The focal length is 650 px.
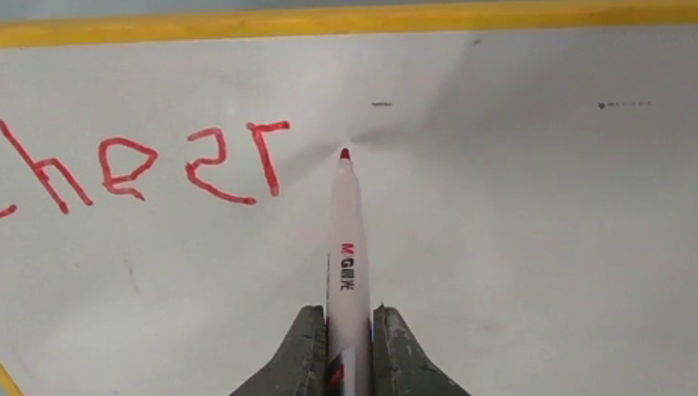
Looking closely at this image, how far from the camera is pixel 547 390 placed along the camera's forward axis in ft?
0.91

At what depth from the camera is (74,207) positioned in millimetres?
225

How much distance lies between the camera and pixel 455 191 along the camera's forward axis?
0.695 ft

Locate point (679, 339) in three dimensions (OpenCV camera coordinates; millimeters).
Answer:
(131, 56, 251)

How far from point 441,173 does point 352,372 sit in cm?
10.8

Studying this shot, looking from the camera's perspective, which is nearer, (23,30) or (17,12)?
(23,30)

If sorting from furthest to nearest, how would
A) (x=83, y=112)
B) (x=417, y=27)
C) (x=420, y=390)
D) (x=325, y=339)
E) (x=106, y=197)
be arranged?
(x=106, y=197) > (x=83, y=112) > (x=417, y=27) > (x=325, y=339) > (x=420, y=390)

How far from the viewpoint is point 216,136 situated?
0.20 metres

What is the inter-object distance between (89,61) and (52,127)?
0.03 metres

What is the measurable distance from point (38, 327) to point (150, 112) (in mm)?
124

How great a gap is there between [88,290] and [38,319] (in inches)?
1.23

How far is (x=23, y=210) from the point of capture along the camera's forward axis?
22.7 cm

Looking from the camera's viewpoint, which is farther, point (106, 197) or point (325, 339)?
point (106, 197)

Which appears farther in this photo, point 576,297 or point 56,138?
point 576,297

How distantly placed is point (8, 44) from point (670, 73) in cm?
18.6

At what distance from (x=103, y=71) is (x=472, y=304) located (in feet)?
0.49

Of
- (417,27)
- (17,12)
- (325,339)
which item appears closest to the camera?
(325,339)

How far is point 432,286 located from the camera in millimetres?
240

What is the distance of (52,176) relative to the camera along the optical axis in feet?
0.71

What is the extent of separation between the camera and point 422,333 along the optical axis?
0.843 feet

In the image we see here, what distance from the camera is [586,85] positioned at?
7.32 inches

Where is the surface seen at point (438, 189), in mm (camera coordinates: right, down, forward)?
(29, -2, 212)

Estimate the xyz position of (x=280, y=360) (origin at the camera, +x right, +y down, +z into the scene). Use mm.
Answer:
(-11, 27, 104)
